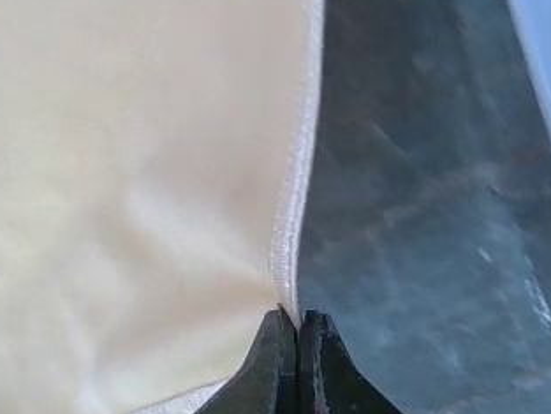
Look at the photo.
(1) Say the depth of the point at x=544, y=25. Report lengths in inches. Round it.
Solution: 5
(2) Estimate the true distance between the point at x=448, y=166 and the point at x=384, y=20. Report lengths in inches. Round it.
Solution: 2
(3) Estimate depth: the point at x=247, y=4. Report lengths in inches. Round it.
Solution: 9
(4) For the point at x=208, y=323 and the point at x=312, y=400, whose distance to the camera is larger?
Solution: point at x=208, y=323
